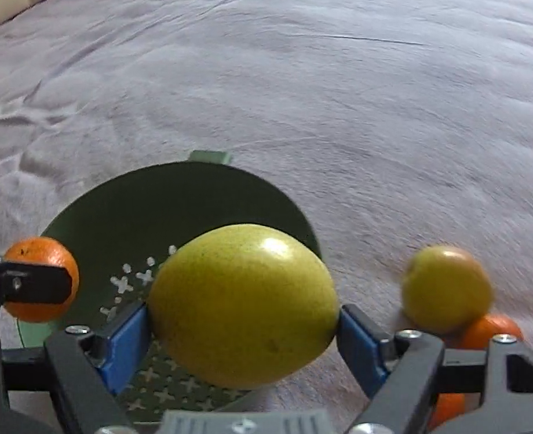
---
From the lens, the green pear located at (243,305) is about 11.7 cm away.
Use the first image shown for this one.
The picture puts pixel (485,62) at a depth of 57.3 cm.
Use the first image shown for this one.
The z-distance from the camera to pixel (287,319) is 11.9 cm.
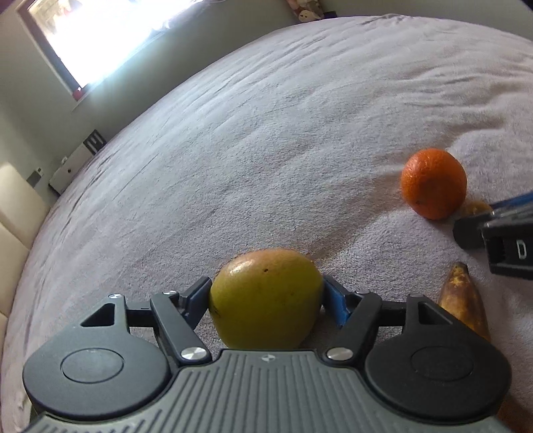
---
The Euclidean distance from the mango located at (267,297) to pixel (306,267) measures 2.6 cm.
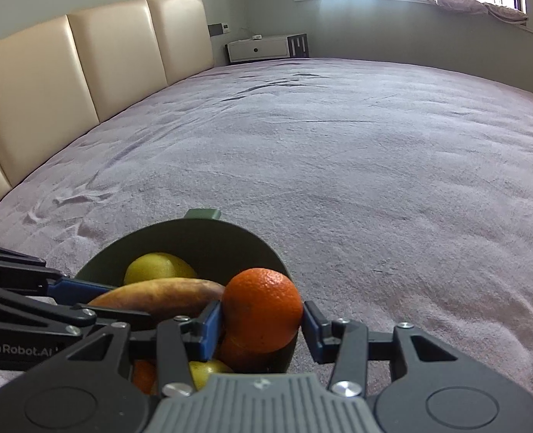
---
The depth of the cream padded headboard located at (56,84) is 76.9 cm.
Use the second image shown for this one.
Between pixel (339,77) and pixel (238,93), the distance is 24.9 cm.
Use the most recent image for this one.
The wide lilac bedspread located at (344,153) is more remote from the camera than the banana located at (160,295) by 30.5 cm.
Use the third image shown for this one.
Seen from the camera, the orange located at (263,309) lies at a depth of 12.0 cm.
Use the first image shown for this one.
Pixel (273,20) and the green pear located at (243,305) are 69.9 cm apart.
